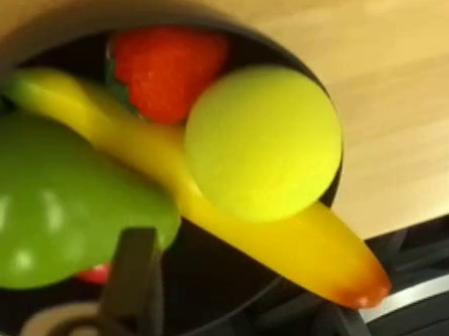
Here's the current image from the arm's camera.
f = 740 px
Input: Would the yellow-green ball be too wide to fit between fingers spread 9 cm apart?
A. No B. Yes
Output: A. No
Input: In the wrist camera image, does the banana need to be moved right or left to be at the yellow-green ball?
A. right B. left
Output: A. right
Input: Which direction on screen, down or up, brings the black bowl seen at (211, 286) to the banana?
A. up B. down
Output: A. up
